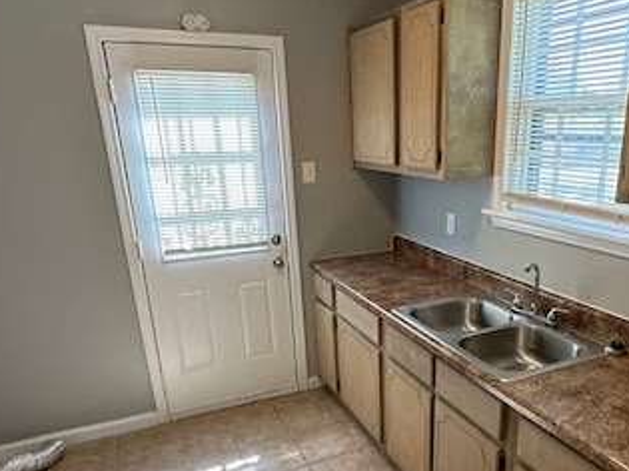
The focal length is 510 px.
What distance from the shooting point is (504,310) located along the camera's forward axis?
7.02 feet

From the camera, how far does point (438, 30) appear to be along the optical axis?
2206mm

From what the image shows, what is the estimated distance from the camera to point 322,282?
9.81ft

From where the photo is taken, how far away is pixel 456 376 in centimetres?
170

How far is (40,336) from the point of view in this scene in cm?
275

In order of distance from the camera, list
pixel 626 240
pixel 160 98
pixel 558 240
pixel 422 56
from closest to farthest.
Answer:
pixel 626 240, pixel 558 240, pixel 422 56, pixel 160 98

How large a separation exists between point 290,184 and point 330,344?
95 cm

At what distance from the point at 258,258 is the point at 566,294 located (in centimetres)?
175

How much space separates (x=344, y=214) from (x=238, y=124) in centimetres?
77

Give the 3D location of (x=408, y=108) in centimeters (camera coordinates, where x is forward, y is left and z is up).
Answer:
(246, -46, 57)

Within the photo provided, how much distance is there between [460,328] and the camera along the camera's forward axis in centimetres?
230

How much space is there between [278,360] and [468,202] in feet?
5.05

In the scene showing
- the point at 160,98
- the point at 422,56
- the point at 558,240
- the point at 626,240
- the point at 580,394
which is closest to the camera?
the point at 580,394

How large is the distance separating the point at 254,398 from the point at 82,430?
0.94 m

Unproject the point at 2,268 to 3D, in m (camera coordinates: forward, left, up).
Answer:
(2.66, 1.44, -0.19)

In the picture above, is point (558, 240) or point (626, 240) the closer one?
point (626, 240)

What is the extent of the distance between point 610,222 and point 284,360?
211 cm

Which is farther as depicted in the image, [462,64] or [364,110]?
[364,110]

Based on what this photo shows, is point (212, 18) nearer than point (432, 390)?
No

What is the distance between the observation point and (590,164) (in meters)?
1.81

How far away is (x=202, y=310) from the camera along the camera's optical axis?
3007 mm

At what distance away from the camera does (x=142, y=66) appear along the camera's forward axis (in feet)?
8.98

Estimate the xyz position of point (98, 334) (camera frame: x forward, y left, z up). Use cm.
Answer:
(284, 111, -55)
